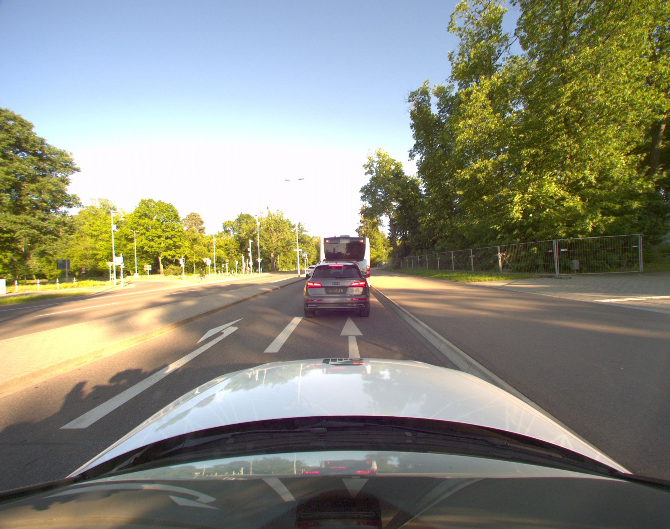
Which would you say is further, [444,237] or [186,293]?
[444,237]

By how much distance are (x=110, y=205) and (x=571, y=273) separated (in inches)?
3789

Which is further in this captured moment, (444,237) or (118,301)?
(444,237)

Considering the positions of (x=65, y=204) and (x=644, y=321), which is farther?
(x=65, y=204)

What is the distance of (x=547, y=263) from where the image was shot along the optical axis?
51.4 ft

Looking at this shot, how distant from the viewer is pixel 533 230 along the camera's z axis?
1611 centimetres

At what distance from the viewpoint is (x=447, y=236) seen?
28.9 metres

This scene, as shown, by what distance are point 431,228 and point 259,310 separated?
1201 inches

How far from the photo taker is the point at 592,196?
16659 mm

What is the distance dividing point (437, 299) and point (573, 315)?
12.0 feet

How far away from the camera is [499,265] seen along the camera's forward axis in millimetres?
17541

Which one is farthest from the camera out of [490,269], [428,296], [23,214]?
[23,214]

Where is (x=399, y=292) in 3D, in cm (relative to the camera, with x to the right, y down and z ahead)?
(271, 130, 1139)

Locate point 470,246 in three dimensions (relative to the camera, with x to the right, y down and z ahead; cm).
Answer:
(1219, -155, 2339)

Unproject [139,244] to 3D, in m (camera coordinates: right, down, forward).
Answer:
(-51.30, -4.61, 64.31)

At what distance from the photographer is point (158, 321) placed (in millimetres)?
6609

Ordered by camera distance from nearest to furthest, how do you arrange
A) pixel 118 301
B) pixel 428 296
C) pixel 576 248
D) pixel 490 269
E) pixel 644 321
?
1. pixel 644 321
2. pixel 428 296
3. pixel 118 301
4. pixel 576 248
5. pixel 490 269

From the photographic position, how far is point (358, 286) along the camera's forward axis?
22.2 feet

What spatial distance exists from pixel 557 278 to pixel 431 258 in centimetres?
1925

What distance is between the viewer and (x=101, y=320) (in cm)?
670

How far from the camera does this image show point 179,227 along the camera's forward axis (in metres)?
70.5

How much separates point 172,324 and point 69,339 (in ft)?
5.80

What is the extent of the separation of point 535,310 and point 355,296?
4387mm
